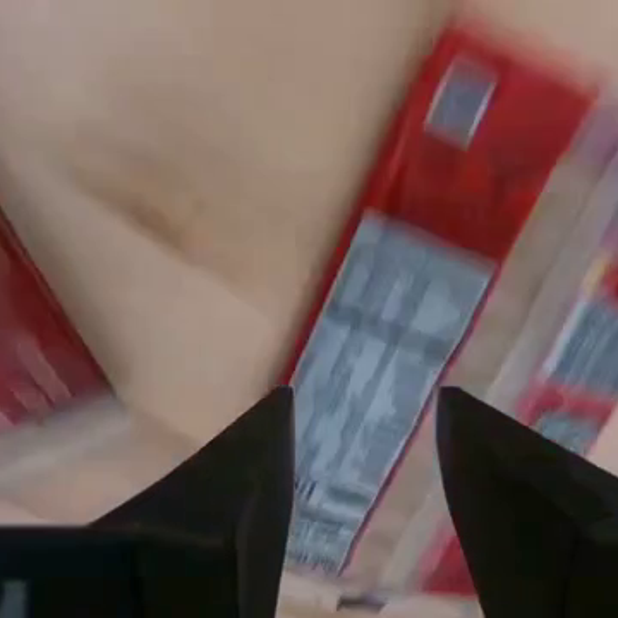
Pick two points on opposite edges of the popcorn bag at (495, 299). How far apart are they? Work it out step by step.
Real size: about 17.5 cm
Edges: (353, 585), (599, 92)
Size in pixels = sqrt((599 - 353)^2 + (585 - 92)^2) = 551 px
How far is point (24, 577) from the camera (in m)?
0.04
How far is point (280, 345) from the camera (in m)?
0.16
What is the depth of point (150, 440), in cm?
15.8
